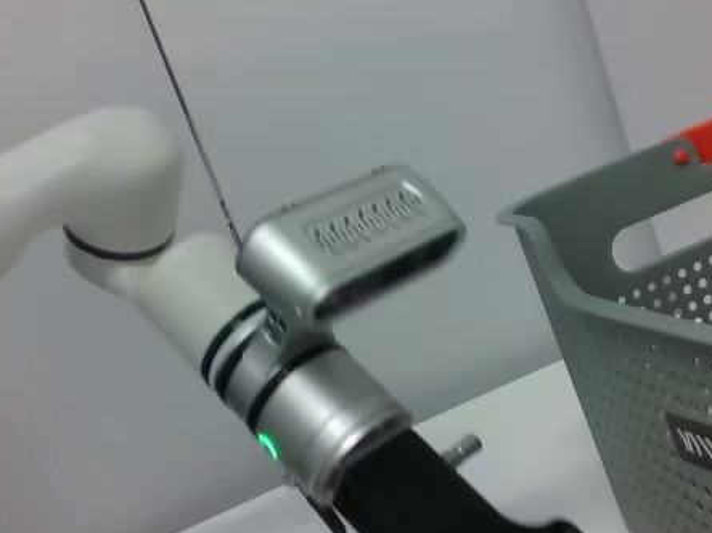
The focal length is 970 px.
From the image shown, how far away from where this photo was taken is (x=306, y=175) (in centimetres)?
83.5

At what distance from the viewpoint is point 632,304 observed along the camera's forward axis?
55.9cm

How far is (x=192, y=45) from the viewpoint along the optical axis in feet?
2.637

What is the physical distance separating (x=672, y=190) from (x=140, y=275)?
30.1 centimetres

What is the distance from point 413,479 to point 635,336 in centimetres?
11.4

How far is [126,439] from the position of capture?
31.65 inches

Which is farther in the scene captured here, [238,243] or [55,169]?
[238,243]

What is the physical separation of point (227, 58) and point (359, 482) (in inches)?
18.69

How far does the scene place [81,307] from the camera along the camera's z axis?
0.788m

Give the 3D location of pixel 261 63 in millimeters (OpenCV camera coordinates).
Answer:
(-79, -169, 815)

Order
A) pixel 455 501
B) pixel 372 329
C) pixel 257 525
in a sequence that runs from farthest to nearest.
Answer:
pixel 372 329 → pixel 257 525 → pixel 455 501

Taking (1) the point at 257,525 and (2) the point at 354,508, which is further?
(1) the point at 257,525

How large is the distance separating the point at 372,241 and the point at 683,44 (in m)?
0.440

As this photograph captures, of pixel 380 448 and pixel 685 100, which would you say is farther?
pixel 685 100

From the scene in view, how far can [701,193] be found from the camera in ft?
1.843

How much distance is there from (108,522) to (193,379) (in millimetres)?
138

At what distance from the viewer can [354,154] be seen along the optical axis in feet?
2.755

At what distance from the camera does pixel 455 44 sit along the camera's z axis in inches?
33.02

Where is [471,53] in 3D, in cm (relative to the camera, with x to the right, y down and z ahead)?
(9.8, -18.2, 84.2)

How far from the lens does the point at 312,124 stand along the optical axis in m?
0.830

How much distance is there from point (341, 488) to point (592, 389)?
0.134 m

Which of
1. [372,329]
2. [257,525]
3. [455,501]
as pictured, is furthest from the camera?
[372,329]

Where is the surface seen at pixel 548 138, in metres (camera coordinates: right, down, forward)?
(0.169, -0.112, 0.866)
